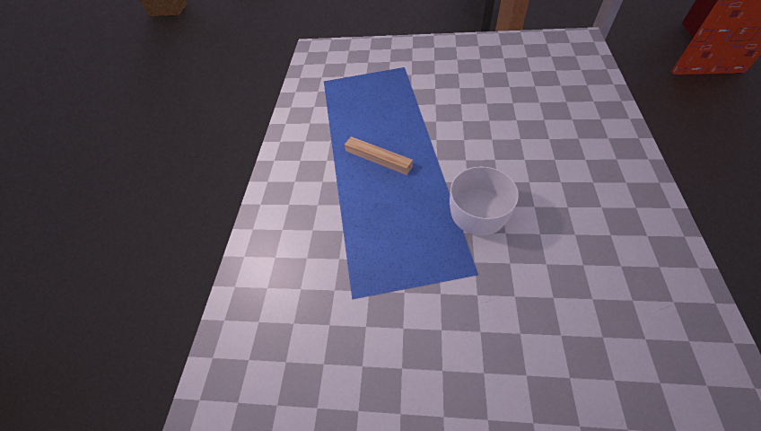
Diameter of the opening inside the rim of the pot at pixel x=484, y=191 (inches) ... 4.2
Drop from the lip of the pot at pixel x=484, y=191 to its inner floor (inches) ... 2.2
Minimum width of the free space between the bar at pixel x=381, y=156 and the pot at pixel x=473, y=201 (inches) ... 4.1
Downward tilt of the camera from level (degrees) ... 56
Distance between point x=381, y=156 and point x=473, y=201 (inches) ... 7.8
